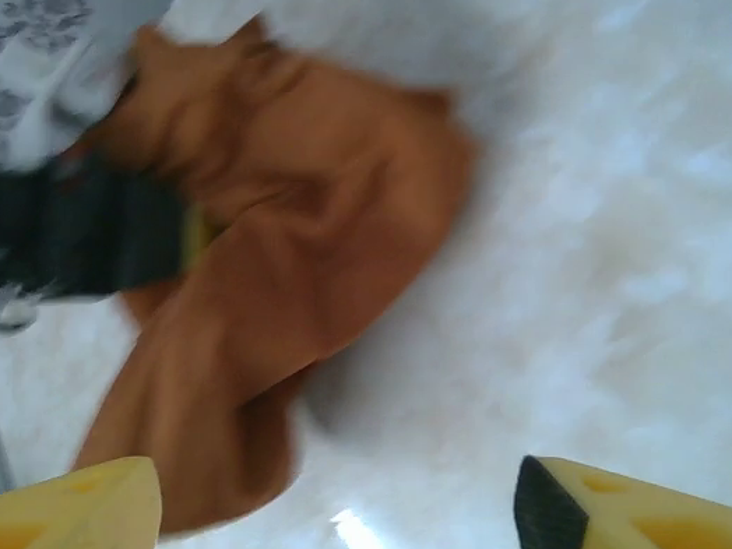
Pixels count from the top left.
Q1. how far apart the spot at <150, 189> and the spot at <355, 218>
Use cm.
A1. About 10.2 centimeters.

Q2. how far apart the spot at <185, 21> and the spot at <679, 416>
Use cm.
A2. About 50.4 centimeters.

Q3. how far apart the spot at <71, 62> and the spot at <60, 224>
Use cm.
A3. About 8.9 centimeters.

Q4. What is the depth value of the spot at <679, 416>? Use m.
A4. Roughly 0.229 meters.

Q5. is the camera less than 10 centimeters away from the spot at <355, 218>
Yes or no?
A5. No.

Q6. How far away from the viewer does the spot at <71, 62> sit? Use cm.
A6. Approximately 25.9 centimeters.

